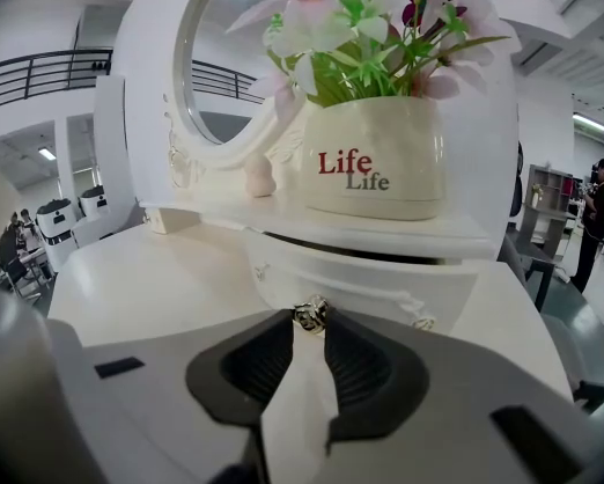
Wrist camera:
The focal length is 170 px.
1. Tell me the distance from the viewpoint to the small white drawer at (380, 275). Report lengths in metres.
approximately 0.096 metres
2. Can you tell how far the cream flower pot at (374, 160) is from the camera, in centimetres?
approximately 8.9 centimetres
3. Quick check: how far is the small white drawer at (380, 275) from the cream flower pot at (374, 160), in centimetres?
approximately 6.6 centimetres
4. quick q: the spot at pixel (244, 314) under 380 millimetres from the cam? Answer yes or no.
yes
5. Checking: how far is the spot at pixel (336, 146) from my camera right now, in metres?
approximately 0.100 metres
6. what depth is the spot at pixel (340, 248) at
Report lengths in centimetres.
approximately 9.8 centimetres
